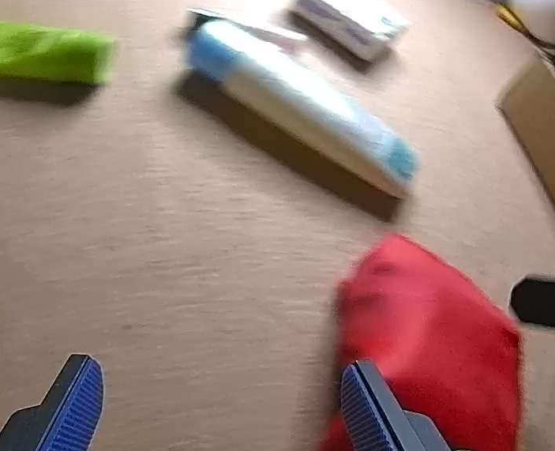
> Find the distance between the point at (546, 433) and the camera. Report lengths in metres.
0.230 m
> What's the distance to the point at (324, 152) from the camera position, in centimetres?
25.7 cm
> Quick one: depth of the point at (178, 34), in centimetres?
28.6 cm
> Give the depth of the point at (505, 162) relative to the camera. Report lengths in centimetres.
33.7 cm
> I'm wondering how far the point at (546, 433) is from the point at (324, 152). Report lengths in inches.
8.1 in
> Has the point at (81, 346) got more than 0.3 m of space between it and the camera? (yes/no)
No
